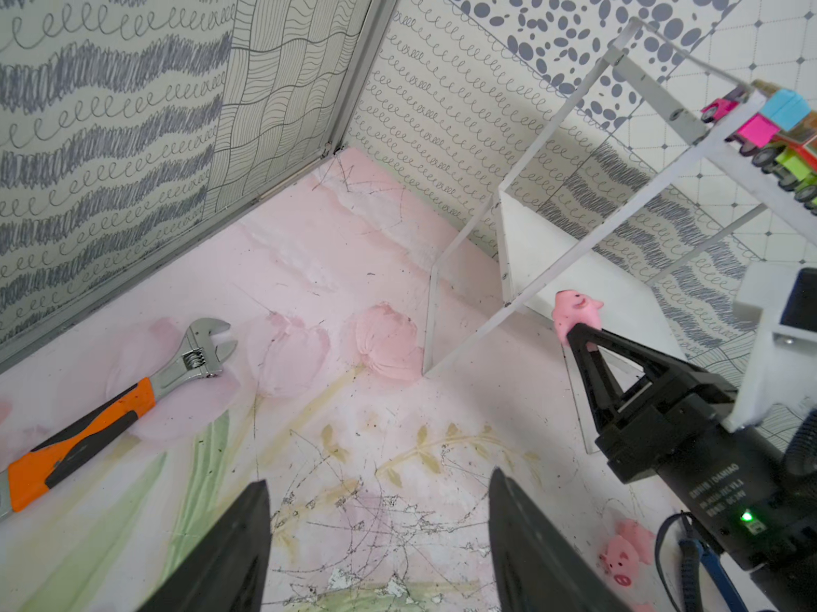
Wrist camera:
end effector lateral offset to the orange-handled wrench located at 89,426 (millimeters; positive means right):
-213
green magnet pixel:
Not found
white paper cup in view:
Nope
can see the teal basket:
Nope
